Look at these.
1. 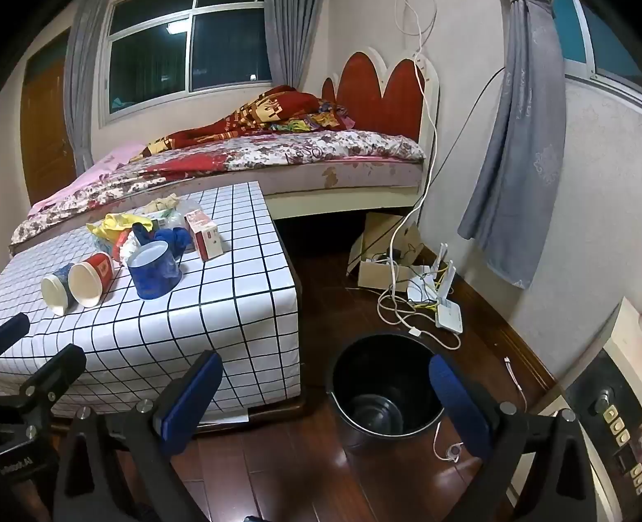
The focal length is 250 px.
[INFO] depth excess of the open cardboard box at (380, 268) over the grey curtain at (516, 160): 0.466 metres
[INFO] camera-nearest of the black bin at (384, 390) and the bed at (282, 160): the black bin
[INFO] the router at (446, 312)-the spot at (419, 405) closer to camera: the spot at (419, 405)
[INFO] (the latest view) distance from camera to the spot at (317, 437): 0.505 metres
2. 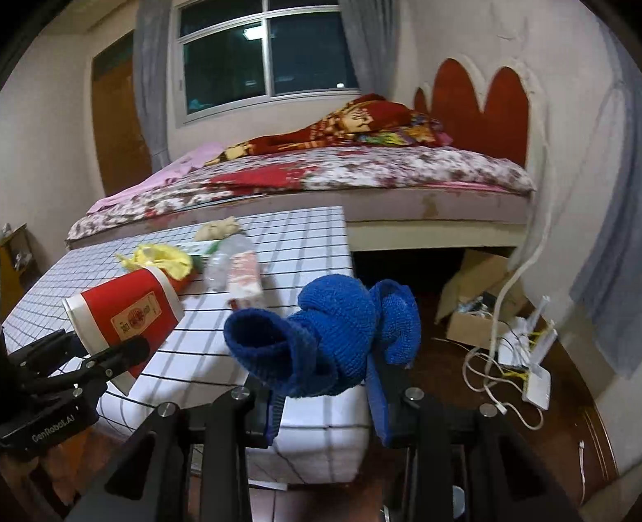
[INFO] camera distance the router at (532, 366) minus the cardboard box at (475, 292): -0.329 metres
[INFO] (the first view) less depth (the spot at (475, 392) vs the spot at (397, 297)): the spot at (475, 392)
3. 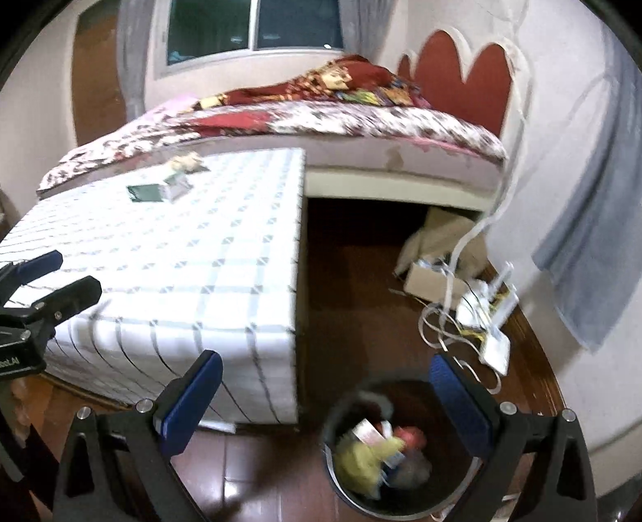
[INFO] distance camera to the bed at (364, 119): 0.627 metres
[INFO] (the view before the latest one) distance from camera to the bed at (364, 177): 0.650 metres
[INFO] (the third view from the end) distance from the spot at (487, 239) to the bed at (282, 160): 0.686 metres
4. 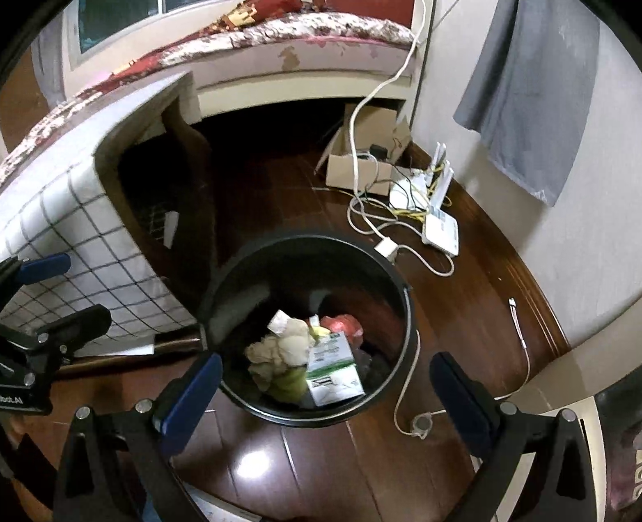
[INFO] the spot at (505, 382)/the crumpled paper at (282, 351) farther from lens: the spot at (505, 382)
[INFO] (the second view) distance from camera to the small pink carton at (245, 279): 0.269 metres
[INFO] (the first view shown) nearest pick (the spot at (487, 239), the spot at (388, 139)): the spot at (487, 239)
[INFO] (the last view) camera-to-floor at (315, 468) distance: 0.330 metres
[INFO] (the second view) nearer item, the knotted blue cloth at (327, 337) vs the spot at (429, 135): the knotted blue cloth at (327, 337)
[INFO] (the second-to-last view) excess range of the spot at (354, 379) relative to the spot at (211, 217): 0.267 metres
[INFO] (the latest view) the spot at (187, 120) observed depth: 0.522 metres
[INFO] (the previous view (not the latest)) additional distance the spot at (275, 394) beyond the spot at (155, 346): 0.067 metres
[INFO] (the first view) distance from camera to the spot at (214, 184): 0.737 metres
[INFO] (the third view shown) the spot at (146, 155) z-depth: 0.588 metres
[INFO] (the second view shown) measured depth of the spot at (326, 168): 0.676 metres
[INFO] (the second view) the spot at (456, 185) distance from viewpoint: 0.657 metres
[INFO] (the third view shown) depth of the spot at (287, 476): 0.382 metres
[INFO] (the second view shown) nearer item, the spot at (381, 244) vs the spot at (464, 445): the spot at (464, 445)
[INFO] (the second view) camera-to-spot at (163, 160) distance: 1.802 metres
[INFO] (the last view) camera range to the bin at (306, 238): 0.331 metres
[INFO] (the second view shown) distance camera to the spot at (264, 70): 1.639 metres
